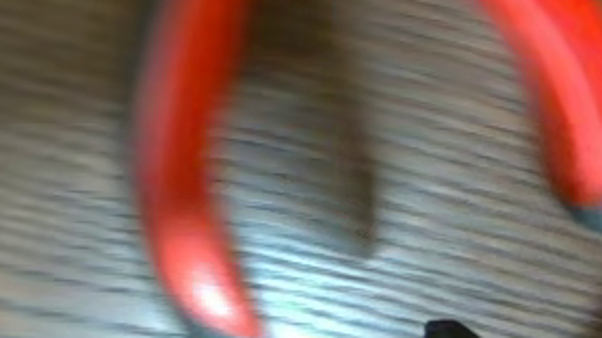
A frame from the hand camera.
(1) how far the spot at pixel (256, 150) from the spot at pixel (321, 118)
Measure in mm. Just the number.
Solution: 11
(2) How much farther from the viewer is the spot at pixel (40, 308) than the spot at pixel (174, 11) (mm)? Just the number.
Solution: 22
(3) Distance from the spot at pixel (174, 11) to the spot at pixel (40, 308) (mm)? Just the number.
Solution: 52
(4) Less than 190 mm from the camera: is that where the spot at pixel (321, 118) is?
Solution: yes
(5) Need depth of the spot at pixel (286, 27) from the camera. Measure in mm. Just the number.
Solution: 99
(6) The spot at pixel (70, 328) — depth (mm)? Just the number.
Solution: 108
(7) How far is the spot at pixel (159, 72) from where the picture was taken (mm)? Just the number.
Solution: 85
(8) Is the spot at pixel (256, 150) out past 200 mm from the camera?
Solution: no
